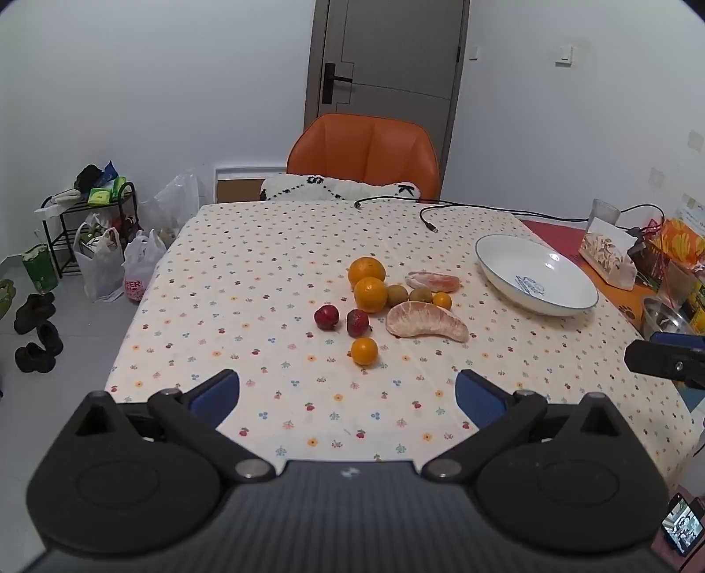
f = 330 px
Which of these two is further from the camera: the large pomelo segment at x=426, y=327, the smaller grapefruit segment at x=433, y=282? the smaller grapefruit segment
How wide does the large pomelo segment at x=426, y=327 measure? approx. 1.4 in
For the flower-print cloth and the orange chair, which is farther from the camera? the orange chair
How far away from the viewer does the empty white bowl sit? approx. 18.7 in
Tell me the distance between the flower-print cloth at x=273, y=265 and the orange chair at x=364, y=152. approx. 29.1 in
